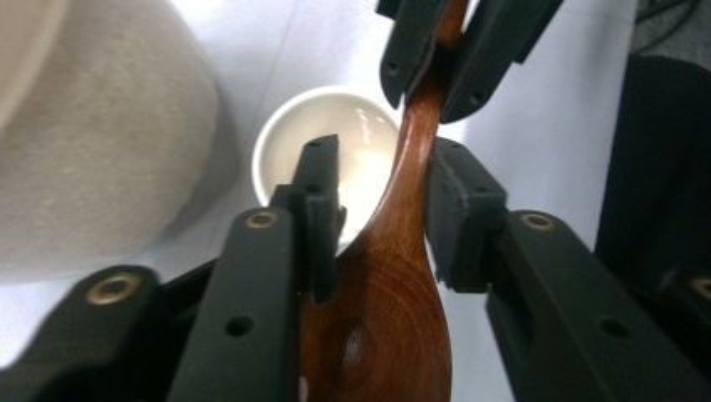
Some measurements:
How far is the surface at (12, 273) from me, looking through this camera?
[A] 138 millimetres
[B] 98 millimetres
A

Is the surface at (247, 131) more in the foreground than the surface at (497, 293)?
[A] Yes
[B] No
B

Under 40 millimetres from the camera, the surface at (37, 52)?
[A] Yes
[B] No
B

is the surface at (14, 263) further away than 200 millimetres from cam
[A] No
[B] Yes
A

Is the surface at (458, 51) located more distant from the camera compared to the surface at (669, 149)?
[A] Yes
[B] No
B

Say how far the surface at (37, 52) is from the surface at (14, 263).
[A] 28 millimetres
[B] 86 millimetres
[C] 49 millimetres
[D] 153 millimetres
B

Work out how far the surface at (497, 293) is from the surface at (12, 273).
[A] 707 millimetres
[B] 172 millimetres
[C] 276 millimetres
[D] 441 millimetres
B

